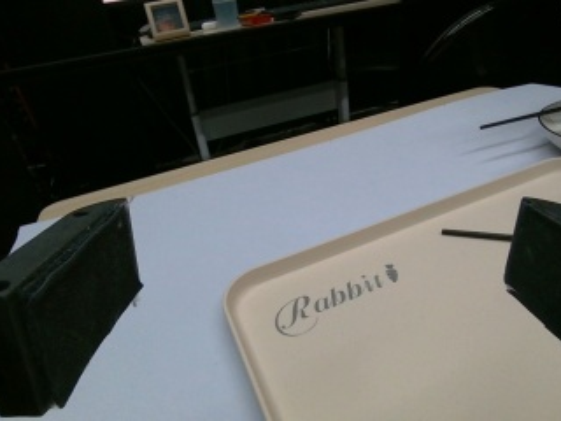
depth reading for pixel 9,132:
1.3 m
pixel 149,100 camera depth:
1.7 m
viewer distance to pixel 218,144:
1.9 m
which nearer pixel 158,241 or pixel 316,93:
pixel 158,241
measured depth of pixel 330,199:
0.4 m
